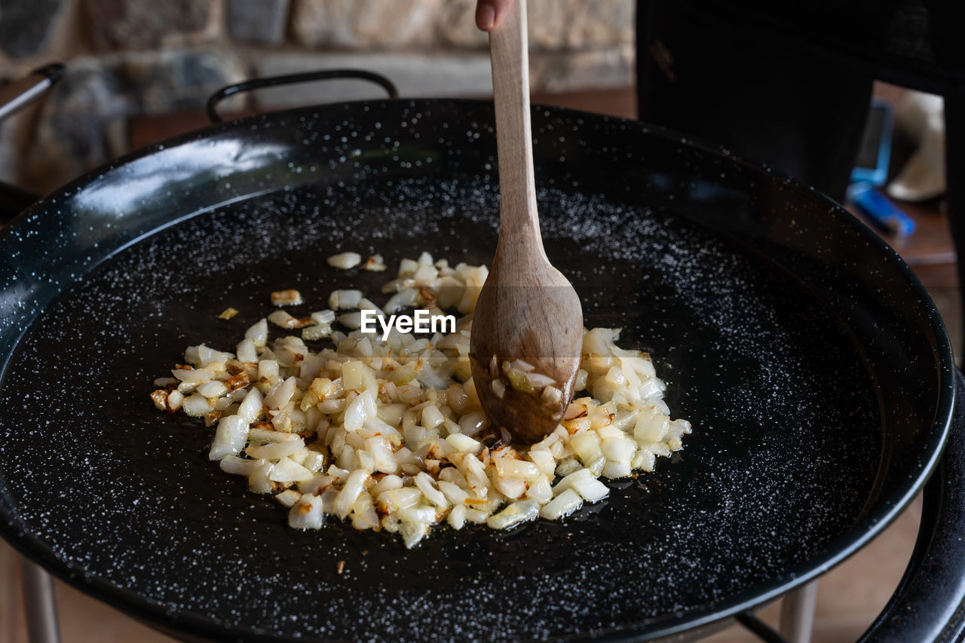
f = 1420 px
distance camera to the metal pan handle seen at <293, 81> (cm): 93
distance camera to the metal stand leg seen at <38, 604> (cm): 86
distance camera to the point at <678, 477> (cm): 73
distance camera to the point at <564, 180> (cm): 93
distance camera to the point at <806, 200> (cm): 86
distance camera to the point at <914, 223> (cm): 132
